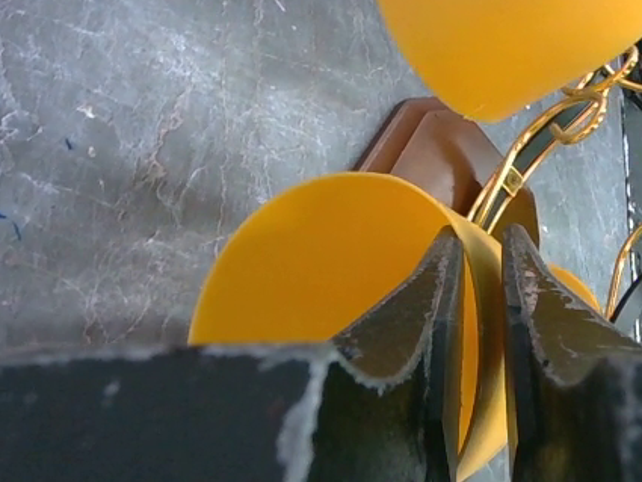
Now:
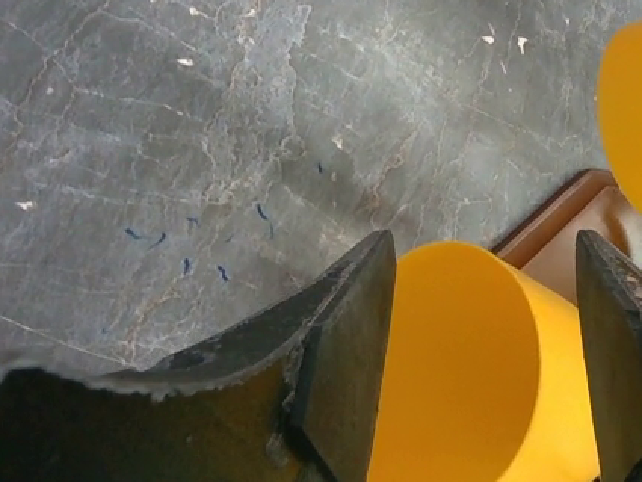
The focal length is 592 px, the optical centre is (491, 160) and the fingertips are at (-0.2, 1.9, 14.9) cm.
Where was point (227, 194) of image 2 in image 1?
out of view
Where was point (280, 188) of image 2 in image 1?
[15, 177]
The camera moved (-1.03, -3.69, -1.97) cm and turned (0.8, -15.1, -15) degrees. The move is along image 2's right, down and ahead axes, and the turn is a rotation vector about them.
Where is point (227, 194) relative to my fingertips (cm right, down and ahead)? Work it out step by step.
Match in image 1: out of view, so can't triangulate
Depth ≈ 23.2 cm
Right of the camera = (x - centre x) × depth / focal length = (227 - 491) × 23.2 / 592 = -10.3 cm
Down from the camera = (y - centre y) × depth / focal length = (194 - 160) × 23.2 / 592 = 1.3 cm
Offset = (right, down, depth) - fingertips = (-10.3, 1.3, 23.2) - (-0.2, 1.9, 14.9) = (-10.1, -0.6, 8.3) cm
Is that point where the fingertips would close? no
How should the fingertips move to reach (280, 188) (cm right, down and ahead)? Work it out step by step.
Match in image 1: (15, 177)
Lens distortion: small
Corrected for the turn = (15, 177) rotated by (-0.8, 15.1, 15) degrees = (239, 95)
Disparity in y = 95 - 188 = -93 px
Pixels from centre = 95 - 160 = -65 px
Depth = (focal length × move down - pixels from centre × move ahead) / disparity = (592 × (-3.69) - (-65) × (-1.97)) / (-93) = (-2184.48 - 128.05) / (-93) = -2312.53 / (-93) = 24.9 cm
Right of the camera = (x - centre x) × depth / focal length = (280 - 491) × 24.9 / 592 = -8.9 cm
Down from the camera = (y - centre y) × depth / focal length = (188 - 160) × 24.9 / 592 = 1.2 cm
Offset = (right, down, depth) - fingertips = (-8.9, 1.2, 24.9) - (-0.2, 1.9, 14.9) = (-8.7, -0.7, 10.0) cm
Is that point where the fingertips would close? no
